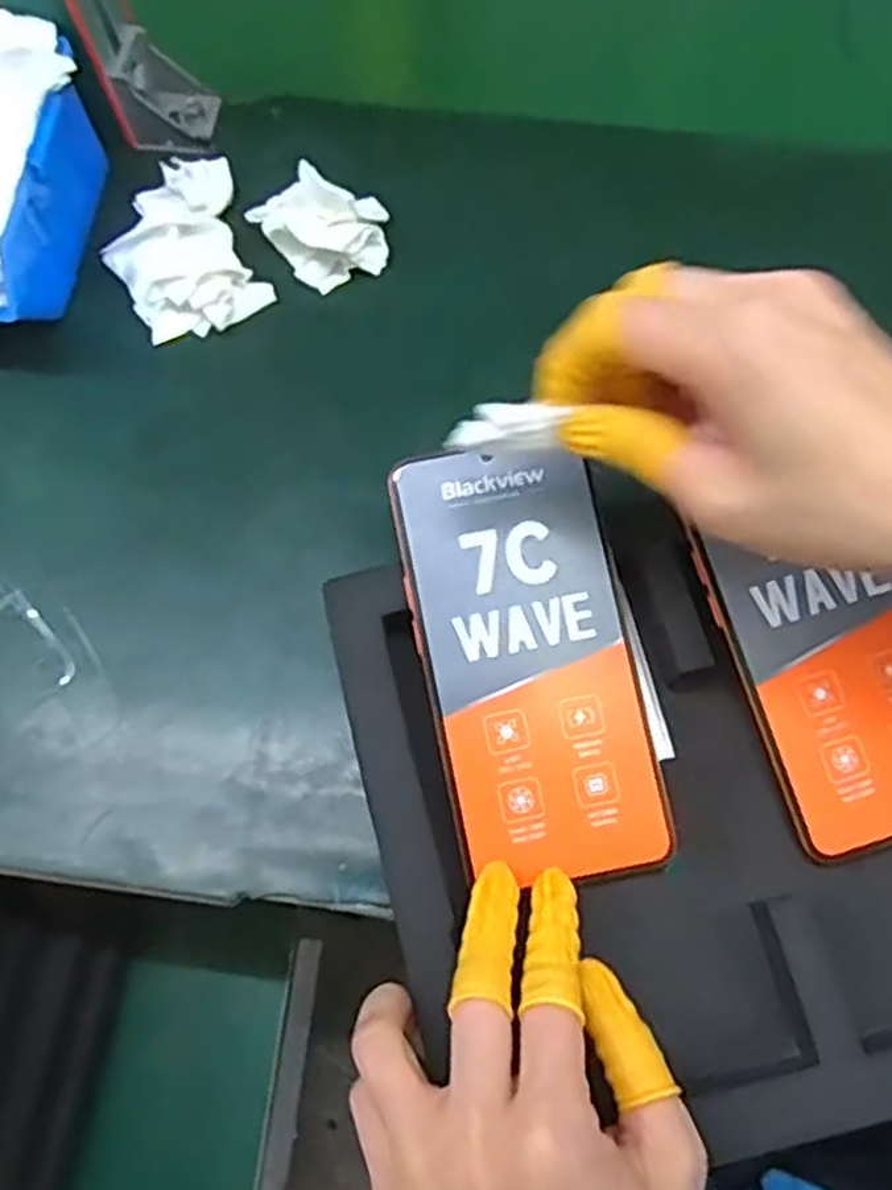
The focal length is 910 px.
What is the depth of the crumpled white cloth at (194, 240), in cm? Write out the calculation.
Edges: (161, 163), (223, 332)
Real size across the view ≈ 8.5 cm
Apparent size = √((223 - 161)² + (332 - 163)²) = 180 px
Distance from the camera = focal length × real size / apparent size = 910 × 8.5 / 180 = 43.0 cm
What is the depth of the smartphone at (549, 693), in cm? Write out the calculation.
Edges: (477, 455), (579, 879)
Real size across the view ≈ 16.0 cm
Apparent size = √((579 - 477)² + (879 - 455)²) = 436 px
Distance from the camera = focal length × real size / apparent size = 910 × 16.0 / 436 = 33.4 cm
